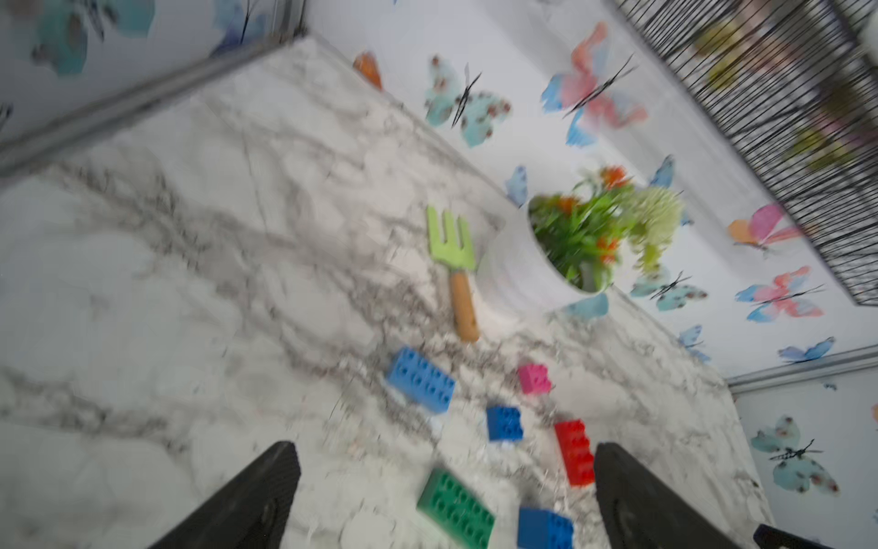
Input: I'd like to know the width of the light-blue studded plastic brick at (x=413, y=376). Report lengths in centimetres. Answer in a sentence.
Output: My estimate is 3.6cm.
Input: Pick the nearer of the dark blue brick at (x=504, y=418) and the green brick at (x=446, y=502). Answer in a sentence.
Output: The green brick is closest.
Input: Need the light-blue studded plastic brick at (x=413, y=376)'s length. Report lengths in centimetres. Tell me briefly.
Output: Probably 6.6cm.
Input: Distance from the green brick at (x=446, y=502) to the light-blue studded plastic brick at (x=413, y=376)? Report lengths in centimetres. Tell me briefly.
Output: About 9.9cm.
